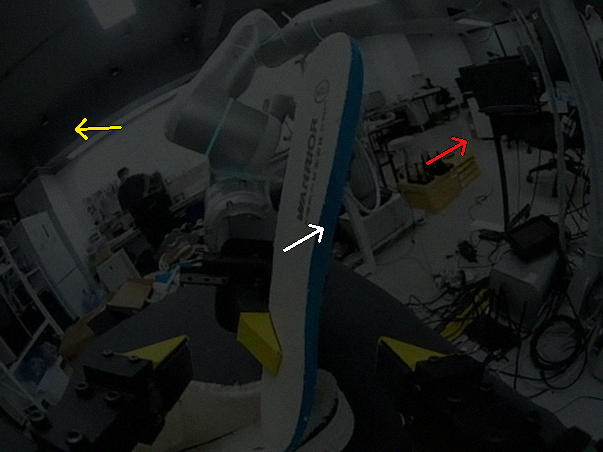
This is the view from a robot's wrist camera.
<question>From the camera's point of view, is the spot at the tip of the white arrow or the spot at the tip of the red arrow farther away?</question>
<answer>spot at the tip of the red arrow</answer>
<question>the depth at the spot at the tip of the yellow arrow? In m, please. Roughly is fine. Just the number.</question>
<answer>3.1</answer>
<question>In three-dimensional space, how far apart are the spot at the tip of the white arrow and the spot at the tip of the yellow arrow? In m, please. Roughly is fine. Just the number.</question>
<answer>5.0</answer>
